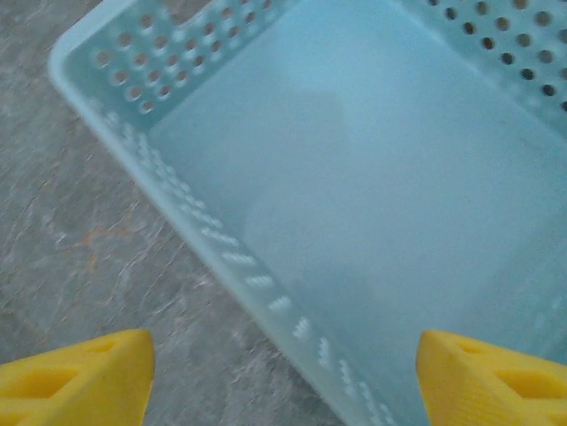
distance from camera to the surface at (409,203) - 22.4 centimeters
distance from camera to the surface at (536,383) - 7.0 centimeters
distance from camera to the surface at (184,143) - 24.3 centimeters
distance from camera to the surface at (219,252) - 15.0 centimeters
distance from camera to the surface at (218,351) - 21.6 centimeters
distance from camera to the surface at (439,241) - 21.8 centimeters
